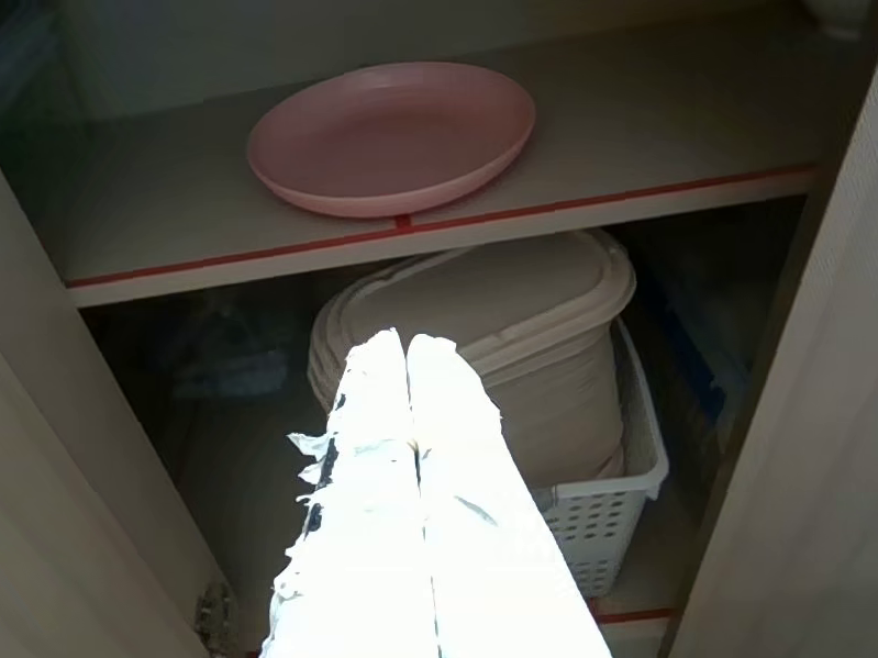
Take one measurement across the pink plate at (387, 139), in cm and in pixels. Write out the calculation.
Actual span ≈ 19.5 cm
Edges: (250, 165), (535, 113)
Span in the image = √((535 - 250)² + (165 - 113)²) = 290 px
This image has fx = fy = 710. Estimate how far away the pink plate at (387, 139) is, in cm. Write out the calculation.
Depth = focal length × actual span / span in the image = 710 × 19.5 / 290 = 47.7 cm
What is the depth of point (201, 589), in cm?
63.2
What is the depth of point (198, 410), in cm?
94.4
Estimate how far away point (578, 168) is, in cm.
46.1
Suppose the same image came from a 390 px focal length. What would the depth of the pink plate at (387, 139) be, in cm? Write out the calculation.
Depth = focal length × actual span / span in the image = 390 × 19.5 / 290 = 26.2 cm
